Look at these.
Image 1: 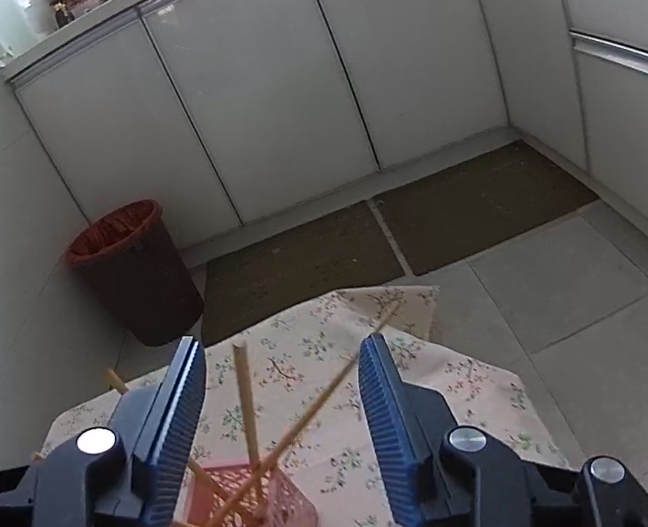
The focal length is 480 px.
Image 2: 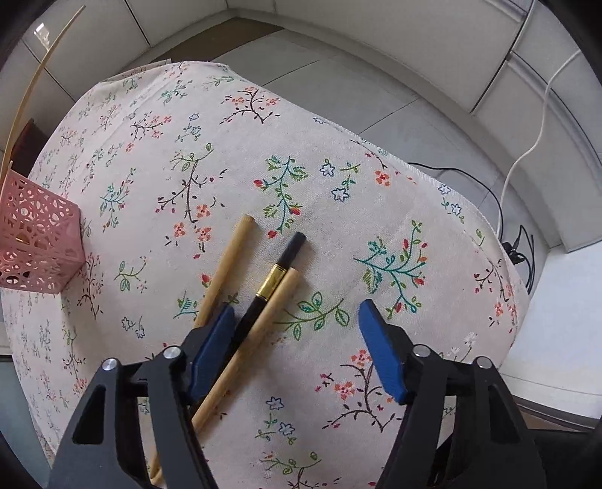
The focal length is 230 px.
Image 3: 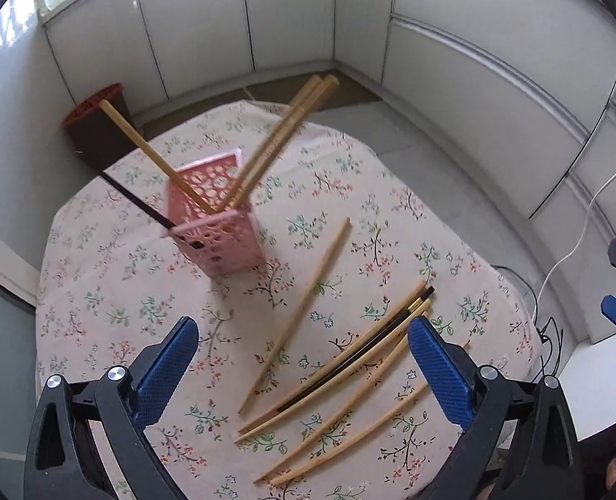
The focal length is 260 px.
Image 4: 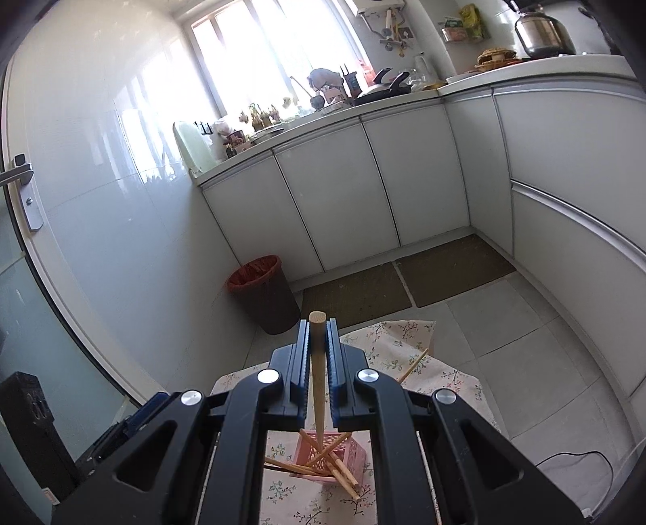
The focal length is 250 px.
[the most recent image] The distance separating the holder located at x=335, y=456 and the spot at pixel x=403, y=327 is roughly 369 mm.
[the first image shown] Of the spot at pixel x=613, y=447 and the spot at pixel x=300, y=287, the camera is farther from the spot at pixel x=300, y=287.
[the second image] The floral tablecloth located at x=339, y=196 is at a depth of 133 mm.
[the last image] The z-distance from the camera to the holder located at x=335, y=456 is 265 mm.
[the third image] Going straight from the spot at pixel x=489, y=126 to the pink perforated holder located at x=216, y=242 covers 727 mm.
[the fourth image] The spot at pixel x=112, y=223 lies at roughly 541 mm from the camera.
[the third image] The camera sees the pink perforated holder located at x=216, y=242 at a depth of 212 mm.
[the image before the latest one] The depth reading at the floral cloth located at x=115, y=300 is 251 mm.
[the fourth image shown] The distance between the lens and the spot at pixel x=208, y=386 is 743 mm.
